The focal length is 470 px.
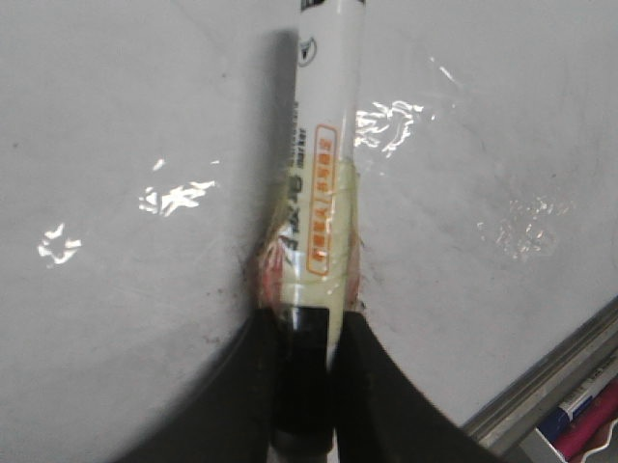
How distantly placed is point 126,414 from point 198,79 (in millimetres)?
82

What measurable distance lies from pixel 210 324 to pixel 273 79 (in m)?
0.067

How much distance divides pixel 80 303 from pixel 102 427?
0.097 feet

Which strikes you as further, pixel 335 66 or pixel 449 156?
pixel 449 156

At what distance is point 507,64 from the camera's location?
0.182m

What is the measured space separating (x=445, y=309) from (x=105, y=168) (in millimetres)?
120

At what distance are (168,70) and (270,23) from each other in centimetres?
3.2

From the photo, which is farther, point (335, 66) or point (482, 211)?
point (482, 211)

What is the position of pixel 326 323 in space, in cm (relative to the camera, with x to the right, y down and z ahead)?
(0.4, 2.3, 10.0)

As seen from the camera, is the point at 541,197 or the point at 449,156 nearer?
the point at 449,156

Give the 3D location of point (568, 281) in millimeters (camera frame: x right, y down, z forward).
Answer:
(113, 30, 209)

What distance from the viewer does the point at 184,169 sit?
117 mm

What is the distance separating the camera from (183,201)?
11.7cm

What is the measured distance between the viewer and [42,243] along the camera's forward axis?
0.333 ft

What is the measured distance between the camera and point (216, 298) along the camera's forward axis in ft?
0.401

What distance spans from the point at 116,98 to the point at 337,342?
73mm

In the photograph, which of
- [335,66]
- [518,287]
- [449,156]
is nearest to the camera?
[335,66]

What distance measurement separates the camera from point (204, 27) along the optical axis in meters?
0.118

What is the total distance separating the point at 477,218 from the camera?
17.6 centimetres

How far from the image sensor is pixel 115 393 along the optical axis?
0.362ft

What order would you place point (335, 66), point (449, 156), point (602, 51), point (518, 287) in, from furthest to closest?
1. point (602, 51)
2. point (518, 287)
3. point (449, 156)
4. point (335, 66)

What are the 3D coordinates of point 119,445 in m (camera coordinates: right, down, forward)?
(-0.044, 0.054, 0.112)

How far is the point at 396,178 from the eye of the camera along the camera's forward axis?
154 millimetres
